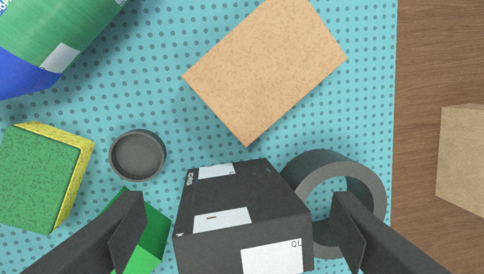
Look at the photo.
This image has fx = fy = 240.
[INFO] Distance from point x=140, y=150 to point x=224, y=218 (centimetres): 13.3
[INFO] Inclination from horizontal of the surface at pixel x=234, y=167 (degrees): 90
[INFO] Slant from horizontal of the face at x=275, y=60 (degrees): 0
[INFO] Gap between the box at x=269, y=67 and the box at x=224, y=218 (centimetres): 2.3
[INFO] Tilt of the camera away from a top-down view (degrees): 14
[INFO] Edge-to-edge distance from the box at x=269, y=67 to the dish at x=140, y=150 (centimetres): 5.9
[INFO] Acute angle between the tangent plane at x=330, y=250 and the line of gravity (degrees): 90
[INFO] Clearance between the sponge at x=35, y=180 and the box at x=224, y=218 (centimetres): 9.3
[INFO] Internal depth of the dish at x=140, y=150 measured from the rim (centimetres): 1.2
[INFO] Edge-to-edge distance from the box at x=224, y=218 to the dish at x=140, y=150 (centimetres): 2.4
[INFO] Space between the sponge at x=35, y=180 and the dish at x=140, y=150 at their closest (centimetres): 1.8
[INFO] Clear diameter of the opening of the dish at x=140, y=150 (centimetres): 4.6
